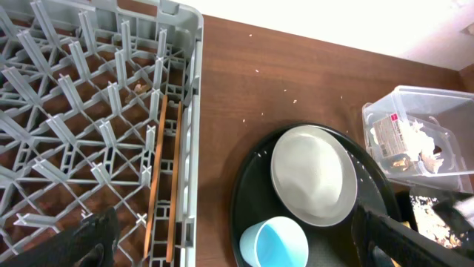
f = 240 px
Euclidean distance to the black tray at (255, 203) from fingertips = 0.322m
Euclidean distance to the dishwasher rack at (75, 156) from fingertips = 0.321m
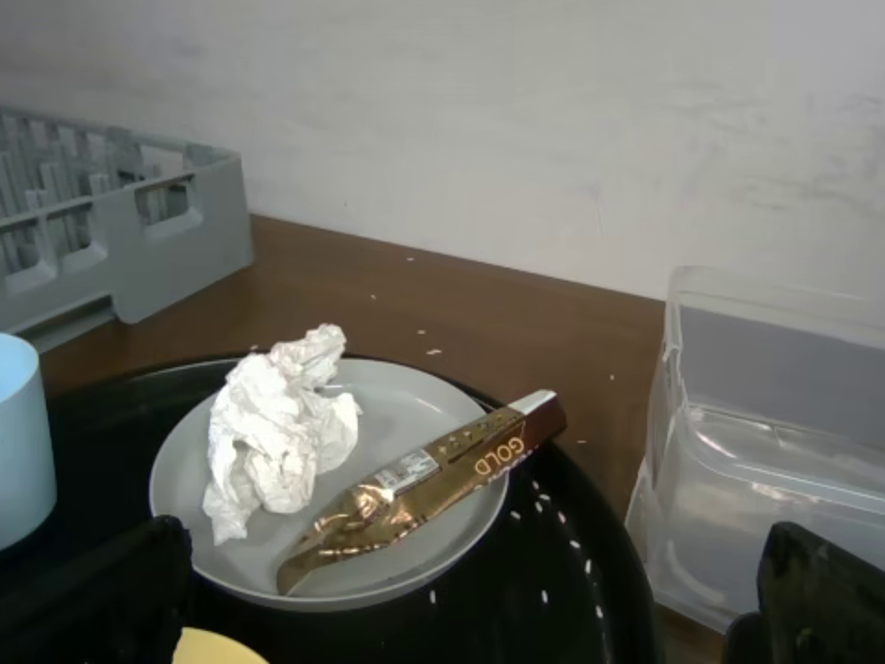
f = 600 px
Euclidean distance to the plate at (413, 406) from fingertips = 0.305m
Euclidean distance to the black tray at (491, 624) from fingertips = 0.204m
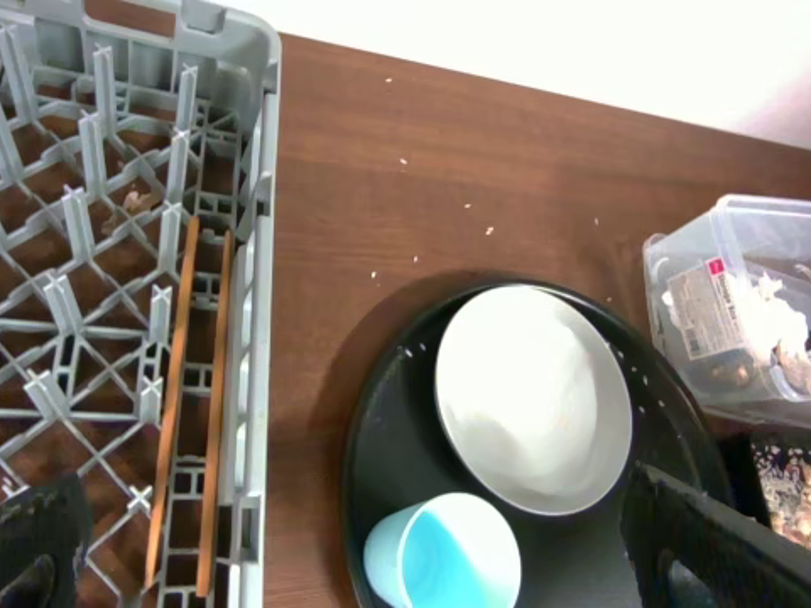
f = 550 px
Euclidean distance to the black tray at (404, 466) from fingertips = 0.322m
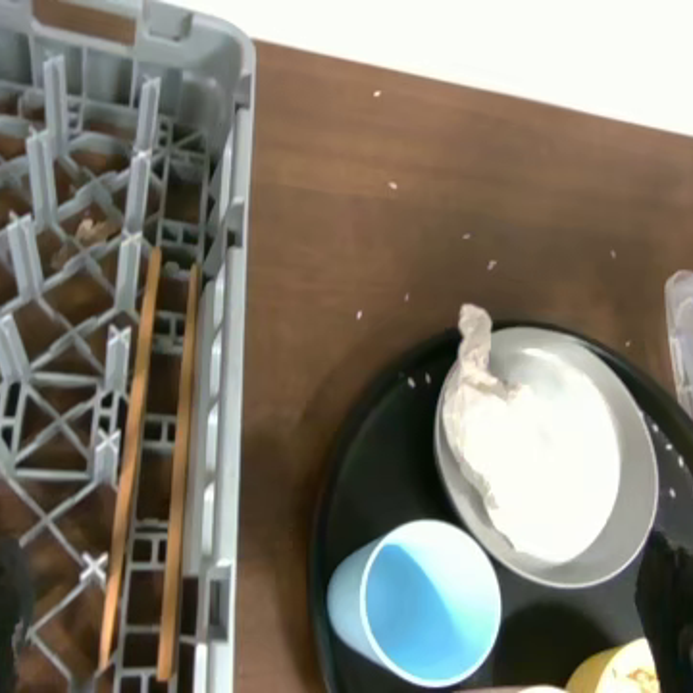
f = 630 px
Euclidean distance to the black tray at (382, 491) from fingertips = 0.325m
